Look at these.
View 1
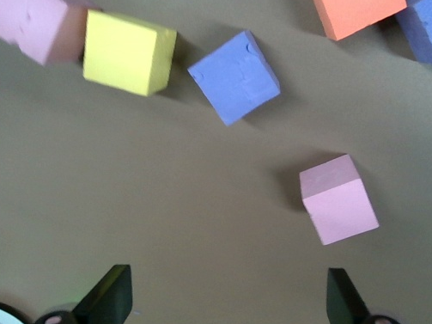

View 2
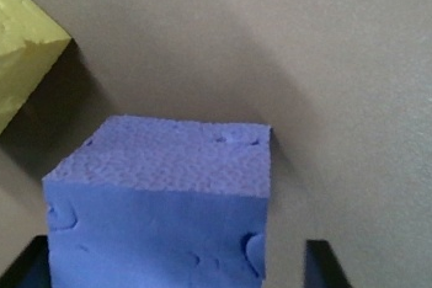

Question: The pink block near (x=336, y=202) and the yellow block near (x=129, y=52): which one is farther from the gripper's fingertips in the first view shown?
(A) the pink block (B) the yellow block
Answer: B

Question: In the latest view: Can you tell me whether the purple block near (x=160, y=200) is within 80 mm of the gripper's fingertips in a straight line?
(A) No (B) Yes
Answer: B

